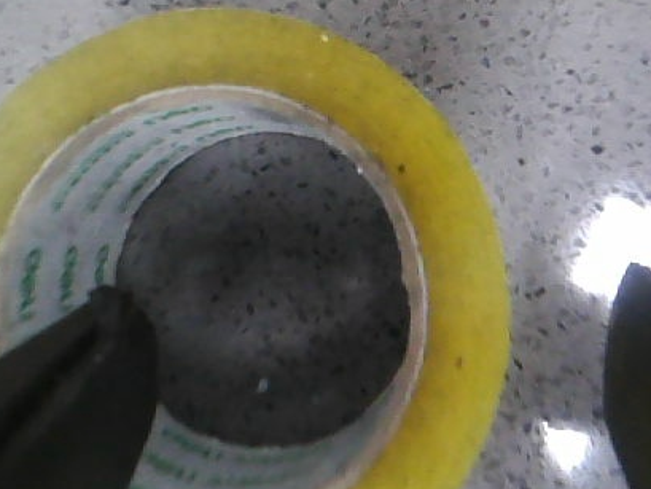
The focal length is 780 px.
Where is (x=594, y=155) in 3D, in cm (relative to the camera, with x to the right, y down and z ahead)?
(6.4, -2.1, 17.9)

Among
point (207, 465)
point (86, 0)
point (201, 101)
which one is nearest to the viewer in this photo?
point (201, 101)

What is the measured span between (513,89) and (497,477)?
0.298 feet

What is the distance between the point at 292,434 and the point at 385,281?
0.043m

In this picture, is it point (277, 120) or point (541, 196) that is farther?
point (541, 196)

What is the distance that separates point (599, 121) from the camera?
0.588 ft

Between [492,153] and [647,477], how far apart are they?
0.329 ft

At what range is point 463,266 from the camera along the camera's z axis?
139mm

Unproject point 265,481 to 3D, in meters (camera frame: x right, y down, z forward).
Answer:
(-0.012, 0.046, 0.161)

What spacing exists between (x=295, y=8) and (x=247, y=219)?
0.176 ft

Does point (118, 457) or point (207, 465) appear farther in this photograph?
point (207, 465)

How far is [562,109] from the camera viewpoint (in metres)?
0.181

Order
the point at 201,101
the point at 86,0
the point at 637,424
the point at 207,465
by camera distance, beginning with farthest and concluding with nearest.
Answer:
the point at 86,0 > the point at 207,465 > the point at 201,101 > the point at 637,424

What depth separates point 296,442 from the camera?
0.193 meters

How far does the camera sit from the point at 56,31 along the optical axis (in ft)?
0.669

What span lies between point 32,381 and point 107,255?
0.111 meters

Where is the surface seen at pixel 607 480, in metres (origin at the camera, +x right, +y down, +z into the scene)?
(0.065, 0.054, 0.180)

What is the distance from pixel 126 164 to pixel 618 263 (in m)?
0.114

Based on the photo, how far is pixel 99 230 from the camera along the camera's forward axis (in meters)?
0.186

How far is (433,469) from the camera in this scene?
0.139 metres

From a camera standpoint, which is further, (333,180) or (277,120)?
(333,180)

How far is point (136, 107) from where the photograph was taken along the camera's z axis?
0.152 m

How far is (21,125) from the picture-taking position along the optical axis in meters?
0.154
